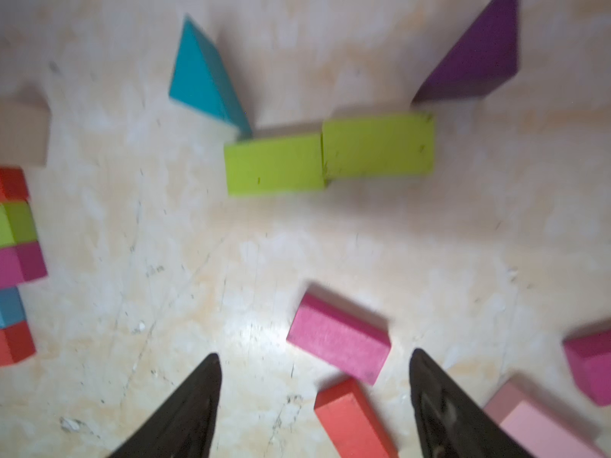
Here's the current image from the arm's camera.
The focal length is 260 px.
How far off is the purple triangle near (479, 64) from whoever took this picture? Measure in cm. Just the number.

11.8

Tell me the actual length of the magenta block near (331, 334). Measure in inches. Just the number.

2.4

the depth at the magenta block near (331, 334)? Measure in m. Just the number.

0.160

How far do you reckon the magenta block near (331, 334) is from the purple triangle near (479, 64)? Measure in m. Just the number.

0.153

